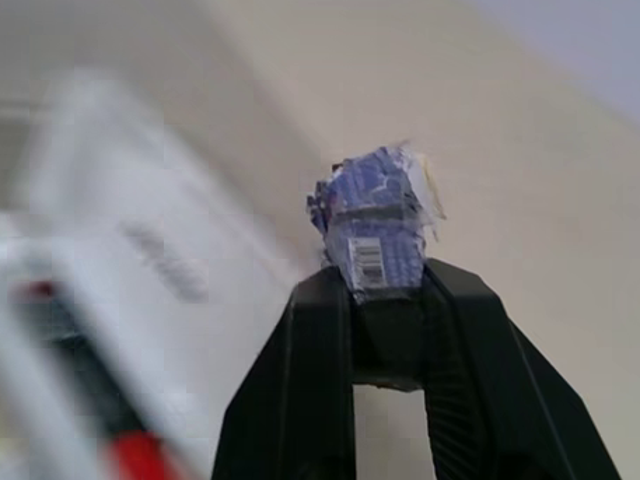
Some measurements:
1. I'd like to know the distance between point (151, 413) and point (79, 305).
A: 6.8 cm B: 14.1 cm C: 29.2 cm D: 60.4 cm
A
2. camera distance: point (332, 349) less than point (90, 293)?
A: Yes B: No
A
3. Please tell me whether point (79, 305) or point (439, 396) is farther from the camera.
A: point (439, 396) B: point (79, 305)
B
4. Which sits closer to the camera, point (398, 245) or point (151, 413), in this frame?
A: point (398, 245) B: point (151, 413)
A
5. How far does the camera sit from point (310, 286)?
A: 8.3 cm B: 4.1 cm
A
